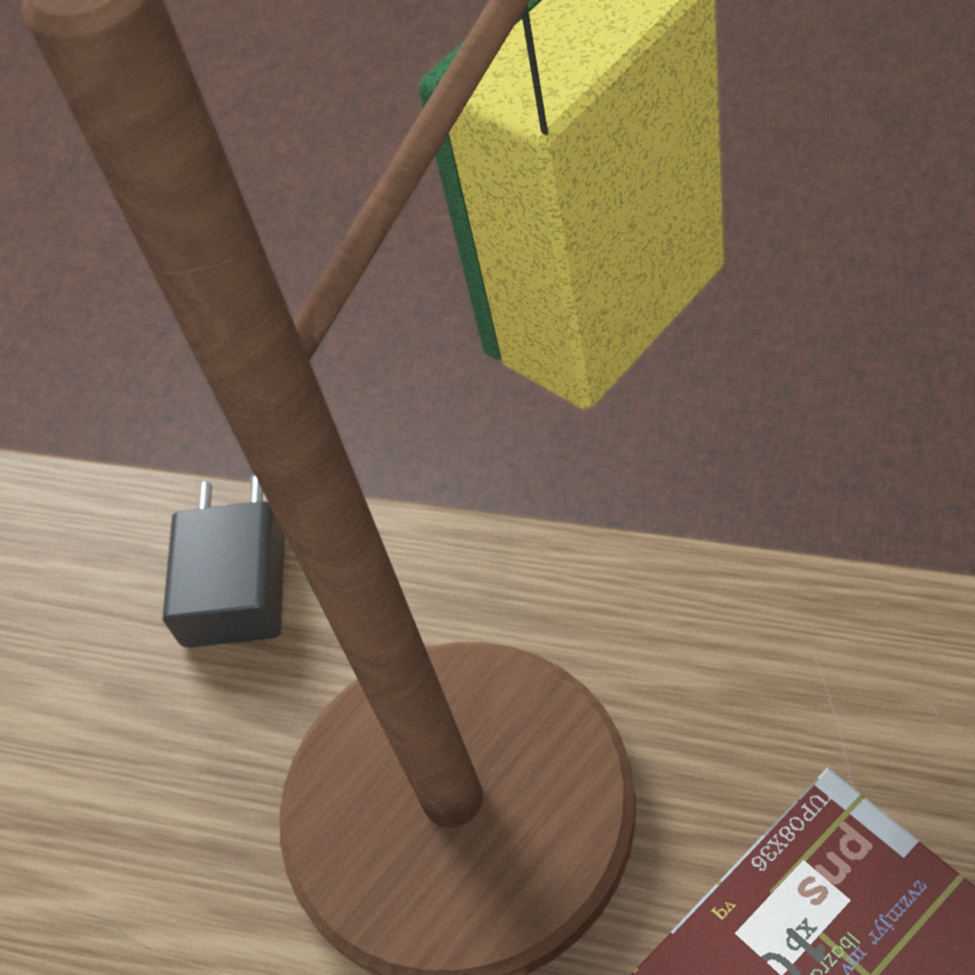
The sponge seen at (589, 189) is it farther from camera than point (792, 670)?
No
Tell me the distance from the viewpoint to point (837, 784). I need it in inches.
Looks like 14.6 in.
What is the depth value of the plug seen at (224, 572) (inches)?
That's 19.4 in.
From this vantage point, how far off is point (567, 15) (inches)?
About 13.1 in.
